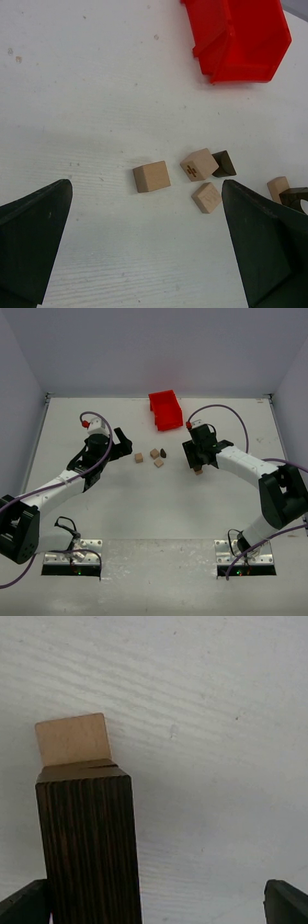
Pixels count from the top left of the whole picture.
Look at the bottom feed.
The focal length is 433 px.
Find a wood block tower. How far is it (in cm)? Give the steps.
Position in the image: (93, 859)
Opposite edges: (42, 839), (134, 828)
Apparent span = √((134 − 42)² + (839 − 828)²) = 93 px
Actual span ≈ 2.9 cm
Distance from the camera = focal length × actual span ÷ apparent span = 433 × 2.9 ÷ 93 = 13.5 cm
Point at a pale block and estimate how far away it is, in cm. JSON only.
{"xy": [71, 739], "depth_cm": 18.4}
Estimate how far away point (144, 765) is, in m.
0.21
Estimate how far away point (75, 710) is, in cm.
19.5
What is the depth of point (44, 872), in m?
0.21
